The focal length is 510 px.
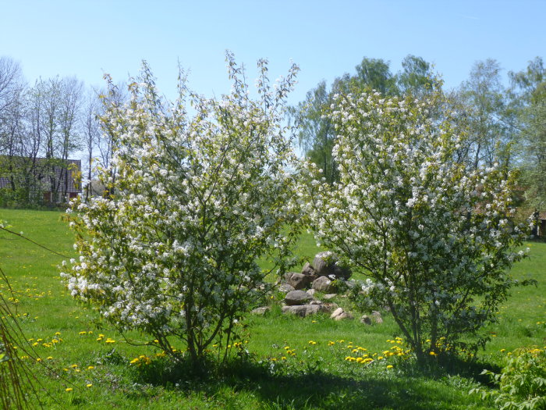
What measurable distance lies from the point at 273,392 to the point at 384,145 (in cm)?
372

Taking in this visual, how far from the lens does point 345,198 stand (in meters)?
7.60

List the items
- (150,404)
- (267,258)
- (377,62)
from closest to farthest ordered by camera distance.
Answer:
(150,404)
(267,258)
(377,62)

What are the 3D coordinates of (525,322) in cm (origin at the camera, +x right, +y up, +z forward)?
(613, -286, 1238)

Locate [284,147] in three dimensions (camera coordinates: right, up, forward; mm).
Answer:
(153, 773, 6914)

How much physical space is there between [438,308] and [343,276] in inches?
299

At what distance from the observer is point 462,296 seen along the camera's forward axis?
7.50 metres

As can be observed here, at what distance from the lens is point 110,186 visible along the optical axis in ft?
21.3

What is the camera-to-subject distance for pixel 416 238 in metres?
7.15

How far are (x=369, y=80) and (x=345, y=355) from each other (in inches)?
1483

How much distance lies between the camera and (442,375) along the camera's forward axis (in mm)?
7039

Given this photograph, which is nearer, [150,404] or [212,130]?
[150,404]

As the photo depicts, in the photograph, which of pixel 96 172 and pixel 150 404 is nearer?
pixel 150 404

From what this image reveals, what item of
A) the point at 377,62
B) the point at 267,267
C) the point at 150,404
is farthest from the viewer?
the point at 377,62

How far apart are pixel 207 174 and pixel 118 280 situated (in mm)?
1689

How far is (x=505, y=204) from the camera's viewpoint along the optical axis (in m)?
7.39

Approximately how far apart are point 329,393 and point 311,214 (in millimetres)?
2697

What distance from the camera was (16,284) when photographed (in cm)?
1303

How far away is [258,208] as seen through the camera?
6461 mm

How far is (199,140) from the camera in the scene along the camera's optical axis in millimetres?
6609

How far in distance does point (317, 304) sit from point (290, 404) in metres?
6.60

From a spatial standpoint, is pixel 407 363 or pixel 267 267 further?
pixel 267 267

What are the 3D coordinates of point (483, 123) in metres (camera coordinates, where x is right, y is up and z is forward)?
(15.76, 6.08, 38.19)
